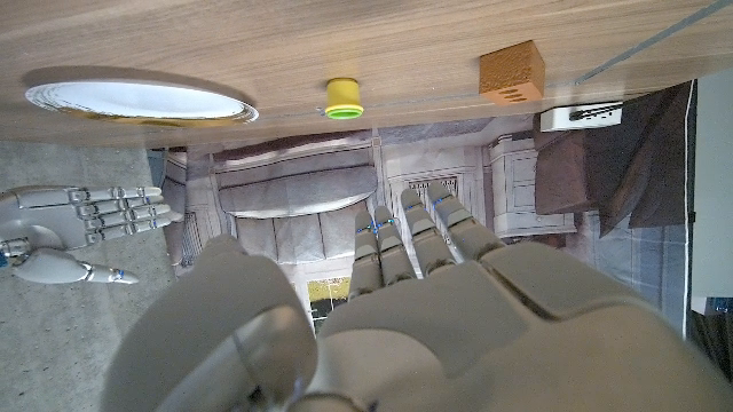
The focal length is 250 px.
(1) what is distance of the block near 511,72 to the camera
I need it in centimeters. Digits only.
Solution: 28.9
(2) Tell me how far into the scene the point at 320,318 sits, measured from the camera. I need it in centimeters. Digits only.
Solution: 86.8
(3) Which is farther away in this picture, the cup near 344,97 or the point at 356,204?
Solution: point at 356,204
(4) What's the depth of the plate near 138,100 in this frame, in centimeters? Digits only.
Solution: 37.1
